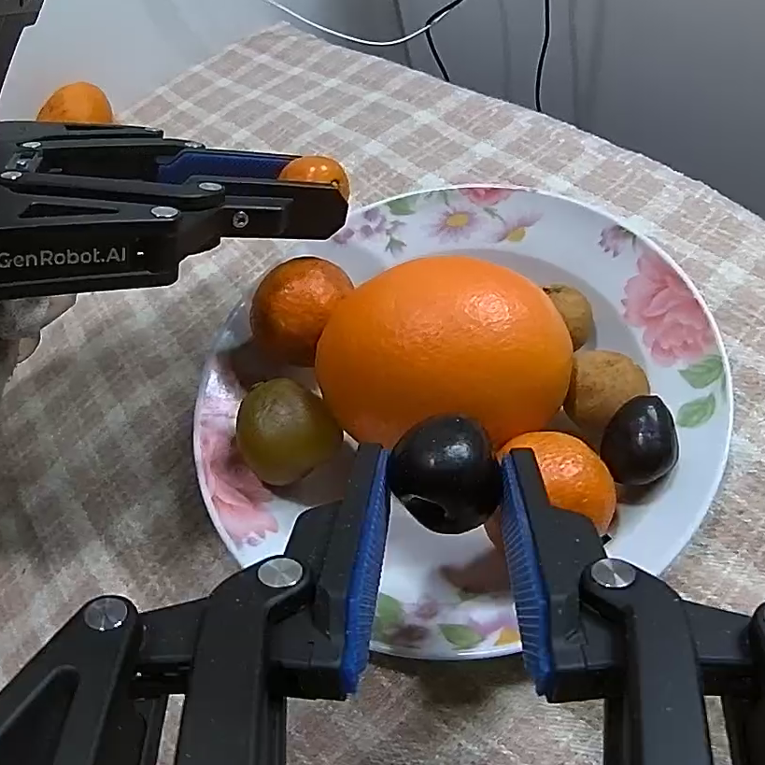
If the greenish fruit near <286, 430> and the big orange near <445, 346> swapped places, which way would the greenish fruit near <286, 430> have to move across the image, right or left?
right

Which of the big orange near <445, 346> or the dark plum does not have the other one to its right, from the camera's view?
the dark plum

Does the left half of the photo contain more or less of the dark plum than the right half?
less

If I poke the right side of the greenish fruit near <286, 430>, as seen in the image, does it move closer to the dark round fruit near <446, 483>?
no

